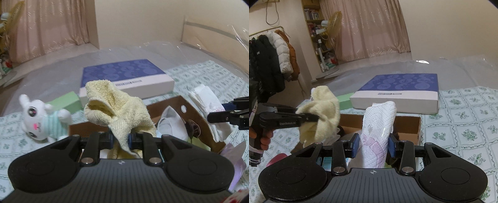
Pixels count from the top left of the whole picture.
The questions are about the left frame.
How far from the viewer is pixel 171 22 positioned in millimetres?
1216

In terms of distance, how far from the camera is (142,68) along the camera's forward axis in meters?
0.516

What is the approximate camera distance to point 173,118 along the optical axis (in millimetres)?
273

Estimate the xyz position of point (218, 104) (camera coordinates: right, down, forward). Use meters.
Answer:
(0.184, 0.011, 0.161)

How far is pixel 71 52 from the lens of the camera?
1220 millimetres

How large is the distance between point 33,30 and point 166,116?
2.041 meters

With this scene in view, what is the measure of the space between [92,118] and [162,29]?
1.535 metres

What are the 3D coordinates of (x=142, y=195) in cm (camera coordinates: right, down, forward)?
(0.9, 4.1, 3.6)

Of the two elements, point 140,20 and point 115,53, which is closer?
point 115,53

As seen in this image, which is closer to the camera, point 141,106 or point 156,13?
point 141,106

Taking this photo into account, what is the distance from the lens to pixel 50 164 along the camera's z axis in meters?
0.049

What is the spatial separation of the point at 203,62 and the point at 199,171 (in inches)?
39.97

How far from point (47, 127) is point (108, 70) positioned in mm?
363

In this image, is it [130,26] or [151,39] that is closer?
[130,26]

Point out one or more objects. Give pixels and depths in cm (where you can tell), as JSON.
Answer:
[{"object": "green block", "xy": [67, 101], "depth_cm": 38.3}, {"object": "purple tissue pack", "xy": [238, 156]}, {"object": "white plush bunny", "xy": [40, 120], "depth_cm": 25.0}, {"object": "blue-topped flat box", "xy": [124, 78], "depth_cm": 45.1}, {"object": "yellow towel", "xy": [115, 108], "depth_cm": 14.7}, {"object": "brown cardboard box", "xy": [200, 125], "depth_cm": 26.3}]

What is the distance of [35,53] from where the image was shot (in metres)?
1.381

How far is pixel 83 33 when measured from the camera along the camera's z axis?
4.939 ft

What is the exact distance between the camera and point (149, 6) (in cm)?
100.4
